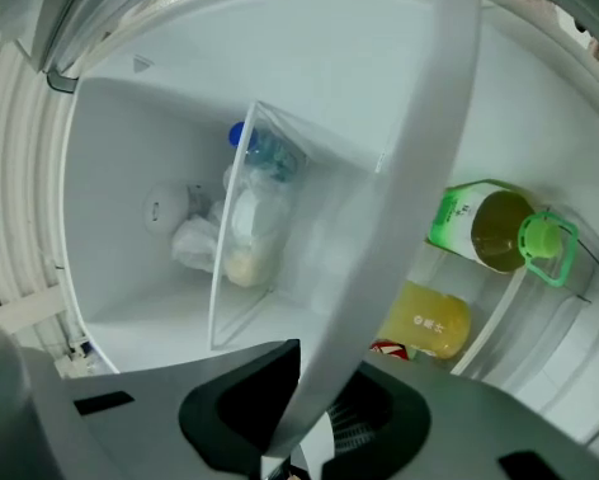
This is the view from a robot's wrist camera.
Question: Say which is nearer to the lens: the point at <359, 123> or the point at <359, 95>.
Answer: The point at <359, 95>

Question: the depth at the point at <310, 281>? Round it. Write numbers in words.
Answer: Twenty-one inches

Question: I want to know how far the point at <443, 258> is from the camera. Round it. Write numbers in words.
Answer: Fourteen inches

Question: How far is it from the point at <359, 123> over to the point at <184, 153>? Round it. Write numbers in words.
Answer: Fourteen inches

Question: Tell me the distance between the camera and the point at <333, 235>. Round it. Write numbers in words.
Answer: Nineteen inches

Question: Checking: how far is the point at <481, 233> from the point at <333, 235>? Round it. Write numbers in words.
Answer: Fourteen inches

